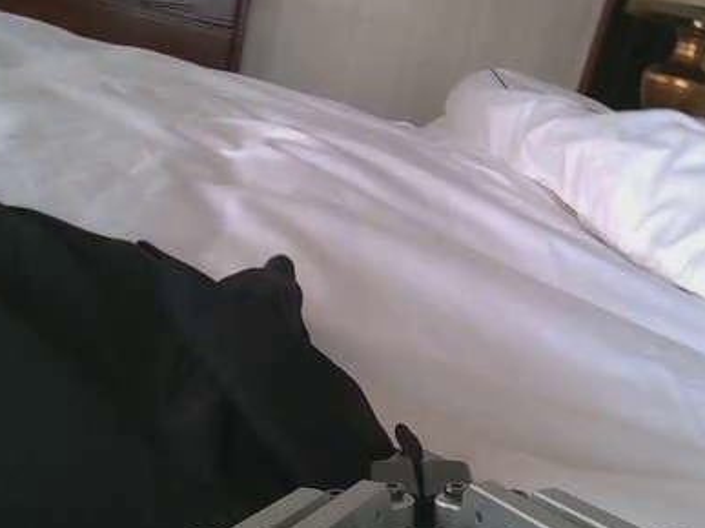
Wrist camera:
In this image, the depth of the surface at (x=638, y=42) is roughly 322.7 centimeters.
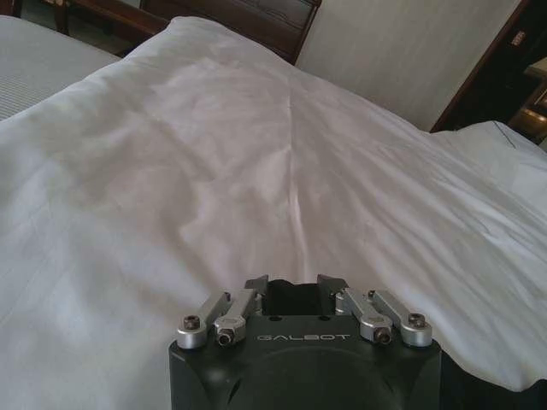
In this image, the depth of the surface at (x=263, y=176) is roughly 38.8 centimeters.
